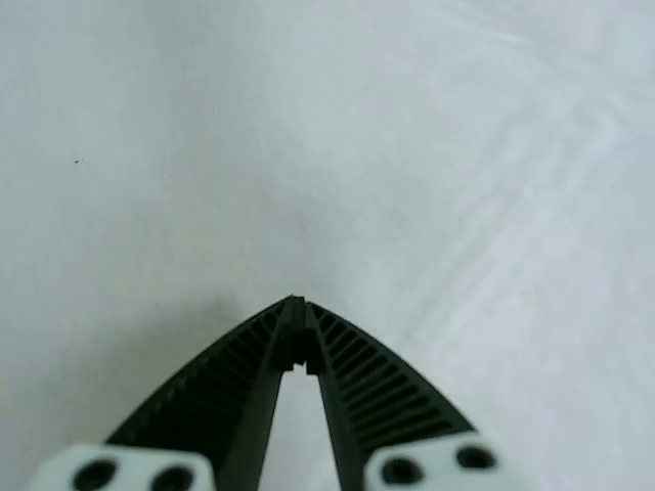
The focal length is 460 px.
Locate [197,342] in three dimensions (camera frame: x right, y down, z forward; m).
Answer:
(-0.044, 0.033, 0.154)

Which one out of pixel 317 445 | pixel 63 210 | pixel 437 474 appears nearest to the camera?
pixel 437 474

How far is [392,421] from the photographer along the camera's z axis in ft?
0.278

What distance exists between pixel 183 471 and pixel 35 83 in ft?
0.553

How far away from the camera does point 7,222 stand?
0.549 ft

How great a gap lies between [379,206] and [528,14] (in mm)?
89

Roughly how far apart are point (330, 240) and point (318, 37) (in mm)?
77

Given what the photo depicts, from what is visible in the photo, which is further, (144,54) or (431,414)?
(144,54)

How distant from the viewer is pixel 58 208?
6.56 inches

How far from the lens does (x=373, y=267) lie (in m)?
0.154

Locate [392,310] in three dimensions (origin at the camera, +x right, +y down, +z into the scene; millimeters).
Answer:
(21, 22, 151)

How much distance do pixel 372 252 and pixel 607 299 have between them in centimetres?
7.6

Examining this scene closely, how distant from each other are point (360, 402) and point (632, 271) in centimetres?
10.9

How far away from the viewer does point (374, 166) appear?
16.0cm

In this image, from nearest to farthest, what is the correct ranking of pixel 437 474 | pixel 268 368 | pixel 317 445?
pixel 437 474, pixel 268 368, pixel 317 445

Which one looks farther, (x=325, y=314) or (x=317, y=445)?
(x=317, y=445)

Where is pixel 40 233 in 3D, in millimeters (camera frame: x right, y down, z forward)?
(-103, -4, 166)

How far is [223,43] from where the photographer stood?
0.569 ft

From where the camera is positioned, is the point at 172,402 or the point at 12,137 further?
the point at 12,137

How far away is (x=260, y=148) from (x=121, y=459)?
11.5cm

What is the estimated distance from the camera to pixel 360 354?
4.15 inches

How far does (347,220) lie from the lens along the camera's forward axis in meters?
0.157

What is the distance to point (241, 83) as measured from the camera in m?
0.170
